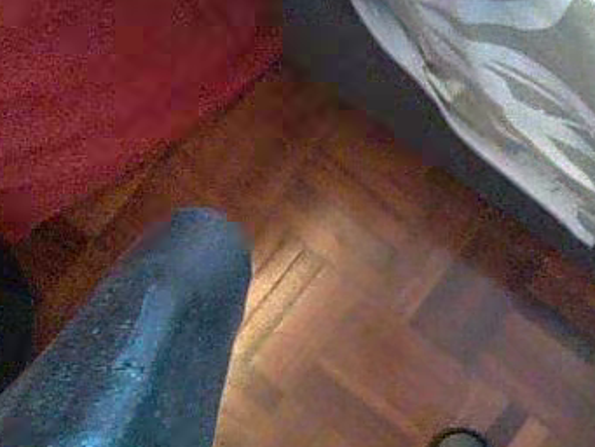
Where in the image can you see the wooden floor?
(360, 378)

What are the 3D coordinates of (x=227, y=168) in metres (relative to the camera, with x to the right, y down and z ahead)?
(-0.068, -0.054, 0.723)

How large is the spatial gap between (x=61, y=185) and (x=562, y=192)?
41.8 cm

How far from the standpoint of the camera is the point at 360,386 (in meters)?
0.667

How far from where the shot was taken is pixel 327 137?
714 millimetres

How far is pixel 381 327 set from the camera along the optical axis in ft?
2.214

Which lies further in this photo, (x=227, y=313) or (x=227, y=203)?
(x=227, y=203)

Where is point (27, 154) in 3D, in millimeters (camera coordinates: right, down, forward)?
(-208, -53, 580)

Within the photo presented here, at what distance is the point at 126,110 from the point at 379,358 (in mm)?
318

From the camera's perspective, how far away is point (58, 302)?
2.371 feet

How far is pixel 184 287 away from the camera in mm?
79

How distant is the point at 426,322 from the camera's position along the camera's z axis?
0.670 meters

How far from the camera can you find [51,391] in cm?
6.4

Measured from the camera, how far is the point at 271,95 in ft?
2.393

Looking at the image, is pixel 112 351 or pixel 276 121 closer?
pixel 112 351

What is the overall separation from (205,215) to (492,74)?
1.068 feet

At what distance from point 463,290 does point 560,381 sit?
0.127 m

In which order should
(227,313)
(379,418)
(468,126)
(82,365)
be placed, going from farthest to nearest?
(379,418), (468,126), (227,313), (82,365)
